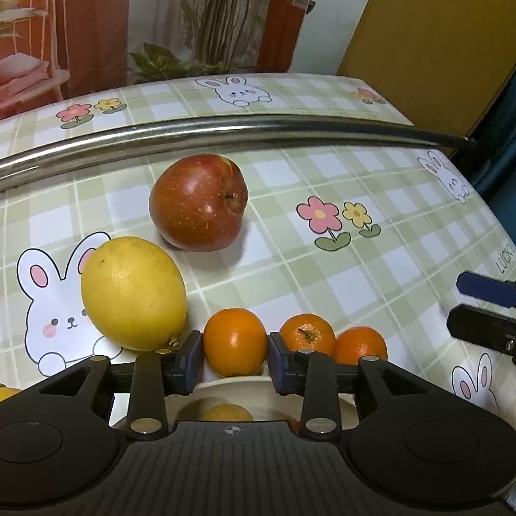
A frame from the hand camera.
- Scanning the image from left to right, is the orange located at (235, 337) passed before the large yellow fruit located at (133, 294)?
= no
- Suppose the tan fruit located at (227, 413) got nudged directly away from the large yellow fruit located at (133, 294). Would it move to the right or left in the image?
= right
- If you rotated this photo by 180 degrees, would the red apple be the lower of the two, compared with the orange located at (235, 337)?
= yes
